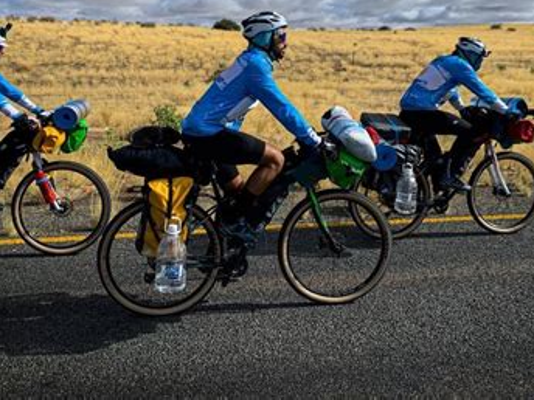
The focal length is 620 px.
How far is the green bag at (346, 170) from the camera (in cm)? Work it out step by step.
Edge pixels: (325, 160), (358, 181)
True span ≈ 28.1 cm
Span in the image = √((358 - 325)² + (181 - 160)²) = 39 px
Distance from the camera = focal length × true span / span in the image = 620 × 28.1 / 39 = 446.7 cm
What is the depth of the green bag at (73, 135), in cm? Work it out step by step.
Edge pixels: (84, 119), (67, 153)
True span ≈ 36.0 cm
Span in the image = √((84 - 67)² + (153 - 119)²) = 38 px
Distance from the camera = focal length × true span / span in the image = 620 × 36.0 / 38 = 587.4 cm
